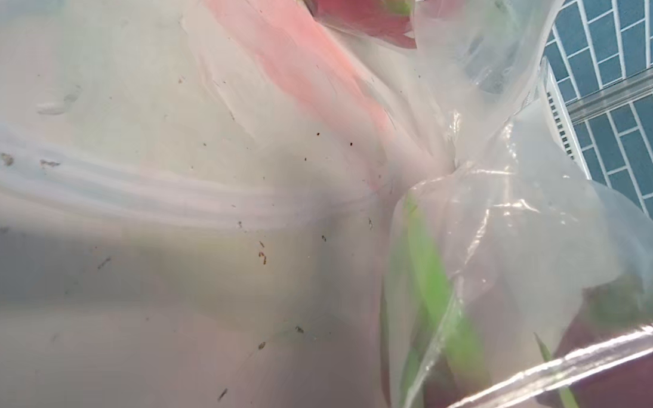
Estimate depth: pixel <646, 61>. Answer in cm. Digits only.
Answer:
62.7
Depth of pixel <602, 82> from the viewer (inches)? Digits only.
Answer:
26.7
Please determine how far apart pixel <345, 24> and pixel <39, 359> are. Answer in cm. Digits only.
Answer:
22.0
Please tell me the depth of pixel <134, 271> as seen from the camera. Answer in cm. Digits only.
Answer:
13.8
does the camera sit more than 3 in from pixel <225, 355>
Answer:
Yes
